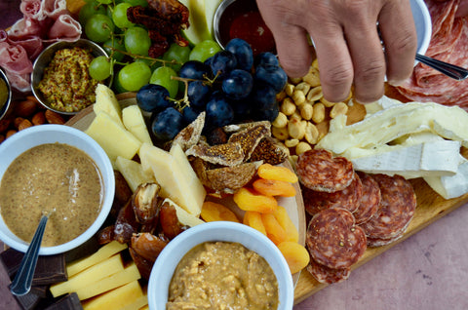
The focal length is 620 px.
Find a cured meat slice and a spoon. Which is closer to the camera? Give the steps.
Cured meat slice: at (392, 208), depth ≈ 47.2 cm
Spoon: at (28, 261), depth ≈ 37.9 cm
Comparison: 37.9 < 47.2
Closer: spoon
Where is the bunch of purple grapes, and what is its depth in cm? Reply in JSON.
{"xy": [218, 92], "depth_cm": 43.7}
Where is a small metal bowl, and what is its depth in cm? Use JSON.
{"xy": [50, 57], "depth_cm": 47.1}
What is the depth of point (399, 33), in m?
0.37
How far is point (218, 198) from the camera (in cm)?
44.6
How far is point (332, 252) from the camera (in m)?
0.45
